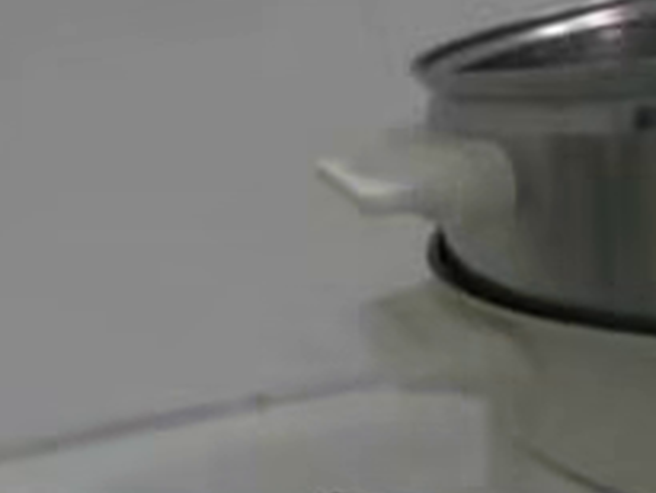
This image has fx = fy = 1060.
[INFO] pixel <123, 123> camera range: 25.5 in
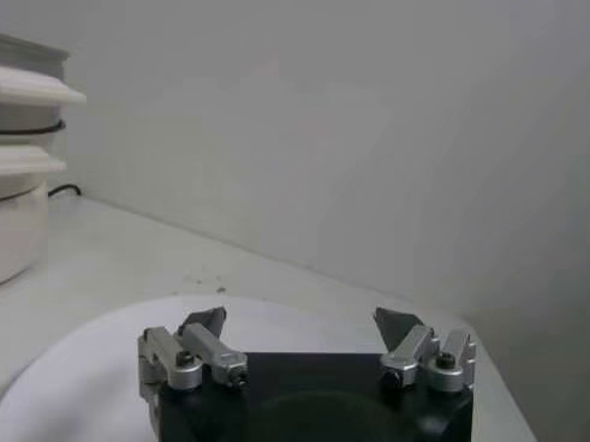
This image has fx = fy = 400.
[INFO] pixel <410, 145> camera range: 21.2 in
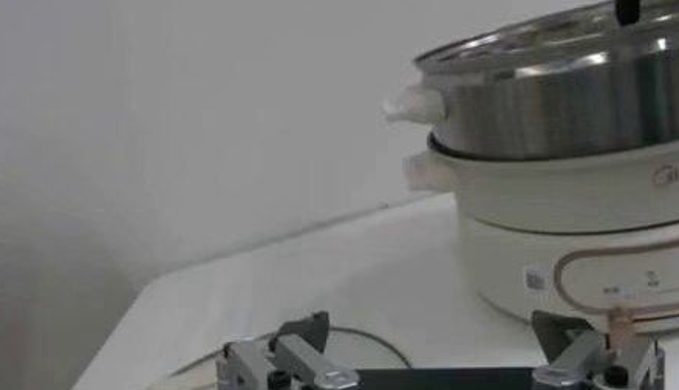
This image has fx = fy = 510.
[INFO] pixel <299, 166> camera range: 29.4 in
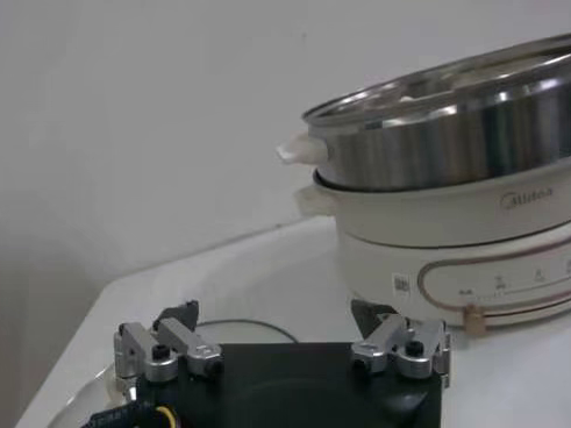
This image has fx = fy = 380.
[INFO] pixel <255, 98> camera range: 27.2 in
